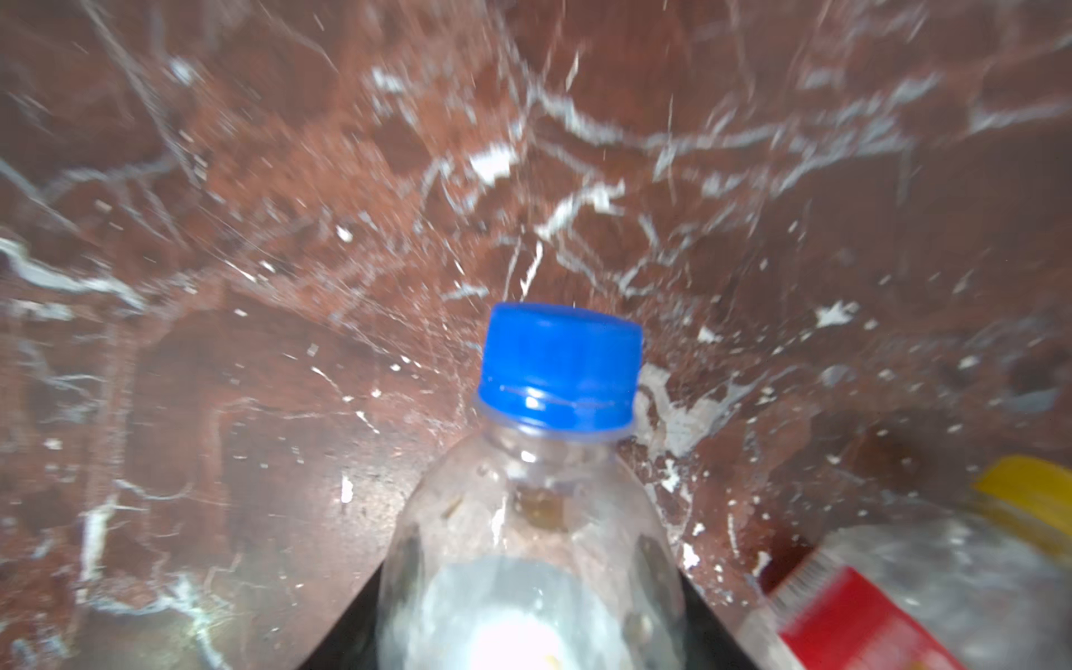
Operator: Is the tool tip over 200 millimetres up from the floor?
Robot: Nope.
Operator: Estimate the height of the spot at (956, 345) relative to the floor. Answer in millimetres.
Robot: 0
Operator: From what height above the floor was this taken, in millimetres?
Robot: 169
